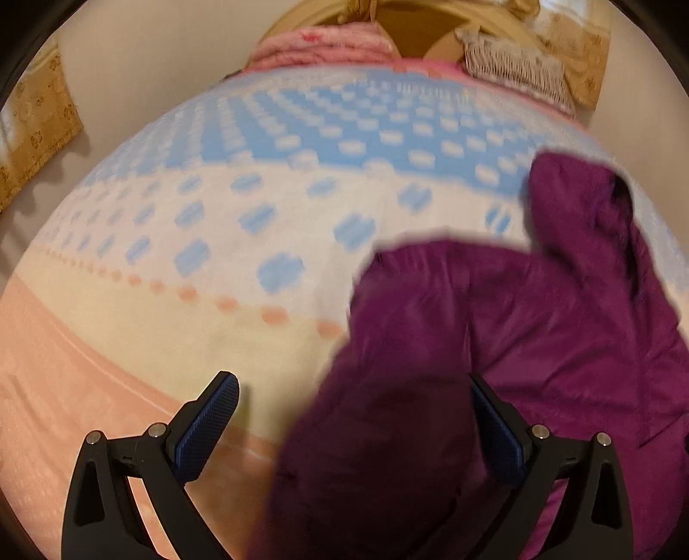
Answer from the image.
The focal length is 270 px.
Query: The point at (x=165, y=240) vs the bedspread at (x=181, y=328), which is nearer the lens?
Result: bedspread at (x=181, y=328)
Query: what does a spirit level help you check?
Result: it helps you check whether a surface is perfectly horizontal or vertical.
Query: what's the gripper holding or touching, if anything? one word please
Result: jacket
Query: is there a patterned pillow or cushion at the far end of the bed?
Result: yes, there's a patterned one near the headboard on the right.
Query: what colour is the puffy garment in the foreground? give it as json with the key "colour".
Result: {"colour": "purple"}
